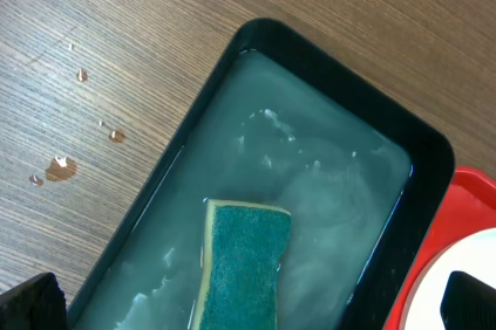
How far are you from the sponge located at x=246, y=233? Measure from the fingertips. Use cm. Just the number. 15.4
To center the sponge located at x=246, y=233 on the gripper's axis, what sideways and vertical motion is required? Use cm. 0.4 left and 8.1 down
